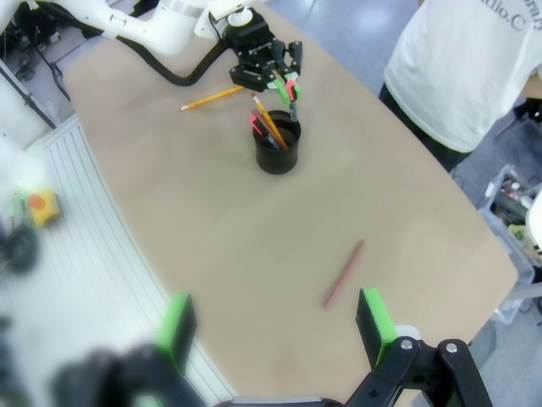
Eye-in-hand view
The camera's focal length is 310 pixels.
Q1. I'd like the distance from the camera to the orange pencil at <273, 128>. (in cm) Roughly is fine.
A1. Depth: 51 cm.

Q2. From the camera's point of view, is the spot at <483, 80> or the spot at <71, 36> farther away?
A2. The more distant is the spot at <71, 36>.

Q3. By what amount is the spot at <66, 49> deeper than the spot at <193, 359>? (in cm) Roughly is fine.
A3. About 132 cm.

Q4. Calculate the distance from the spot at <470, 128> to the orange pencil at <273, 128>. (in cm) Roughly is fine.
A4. I get 53 cm.

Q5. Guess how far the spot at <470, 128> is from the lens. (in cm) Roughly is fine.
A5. It's roughly 66 cm from the lens.

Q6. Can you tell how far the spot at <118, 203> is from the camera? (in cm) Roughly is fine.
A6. It's 58 cm away.

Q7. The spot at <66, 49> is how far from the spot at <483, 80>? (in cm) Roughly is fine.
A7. Approximately 283 cm.

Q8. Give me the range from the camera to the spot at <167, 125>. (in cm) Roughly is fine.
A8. Roughly 64 cm from the viewpoint.

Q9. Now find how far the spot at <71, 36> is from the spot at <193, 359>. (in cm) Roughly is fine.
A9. They're about 282 cm apart.

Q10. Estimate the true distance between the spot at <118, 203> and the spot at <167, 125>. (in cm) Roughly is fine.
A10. Estimated: 20 cm.

